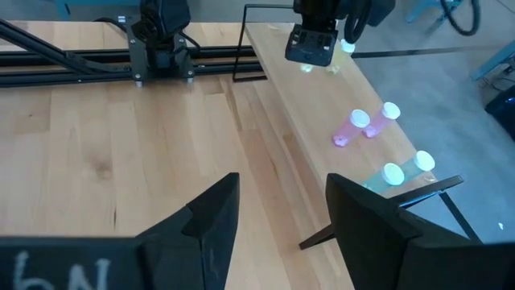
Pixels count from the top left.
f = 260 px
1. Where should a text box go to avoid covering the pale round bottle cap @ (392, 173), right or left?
Left
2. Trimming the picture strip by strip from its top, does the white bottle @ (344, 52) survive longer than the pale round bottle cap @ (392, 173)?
No
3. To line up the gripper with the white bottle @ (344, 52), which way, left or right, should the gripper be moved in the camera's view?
Right
